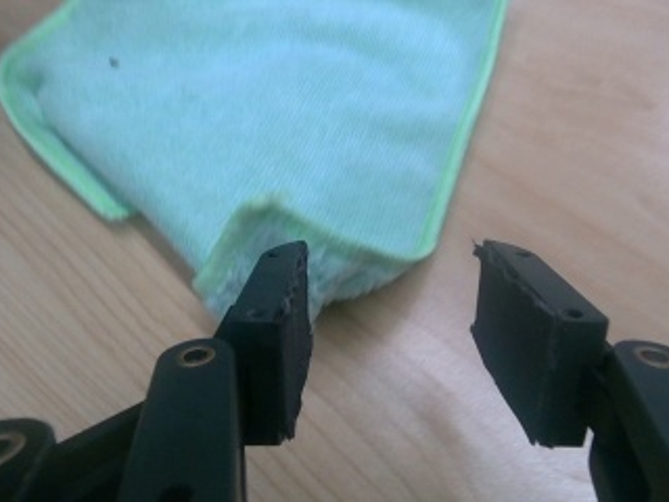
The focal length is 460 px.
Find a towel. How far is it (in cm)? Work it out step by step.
Position in the image: (256, 120)
Edges: (44, 158), (460, 158)
Apparent span = 460 - 44 = 416 px
Actual span ≈ 19.1 cm
Depth = focal length × actual span / apparent span = 460 × 19.1 / 416 = 21.1 cm
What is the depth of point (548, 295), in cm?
7.7
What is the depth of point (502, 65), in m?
0.22
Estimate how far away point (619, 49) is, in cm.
22.3
